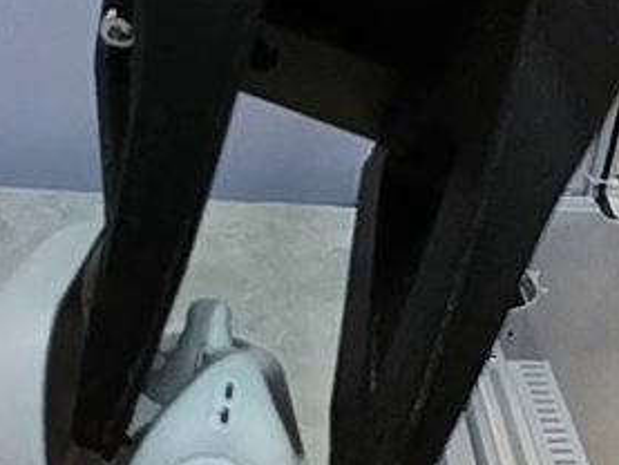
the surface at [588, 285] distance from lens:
29 in
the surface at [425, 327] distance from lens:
3 in
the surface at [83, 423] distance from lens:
3 in
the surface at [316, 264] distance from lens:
29 in
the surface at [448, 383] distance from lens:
3 in
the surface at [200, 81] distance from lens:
3 in
